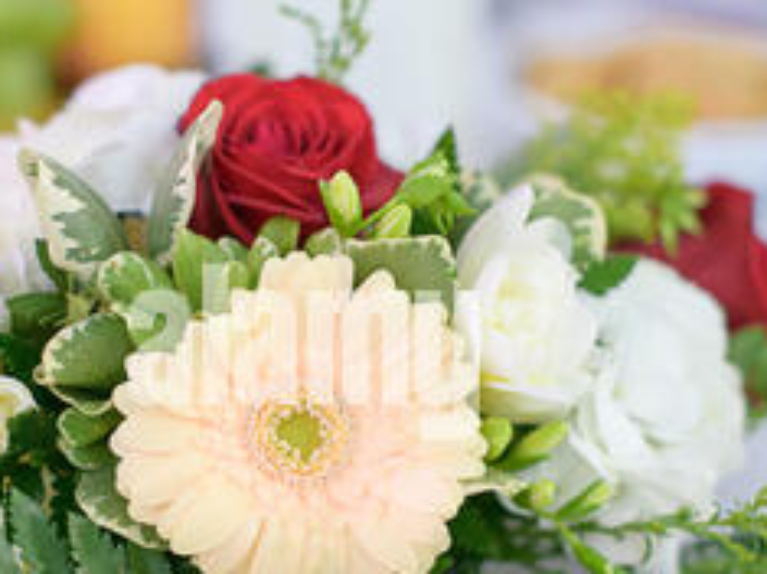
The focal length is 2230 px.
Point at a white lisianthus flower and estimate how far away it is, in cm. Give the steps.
Position in the image: (654, 402)
Endpoints: (634, 520), (677, 275)
Size in pixels = sqrt((677 - 634)**2 + (520 - 275)**2) = 249 px
Actual size ~ 6.0 cm
Distance from the camera = focal length * actual size / size in pixels = 2230 * 6.0 / 249 = 53.7 cm
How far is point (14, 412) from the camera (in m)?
0.51
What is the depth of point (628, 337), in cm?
53.6
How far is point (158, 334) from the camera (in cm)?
48.7
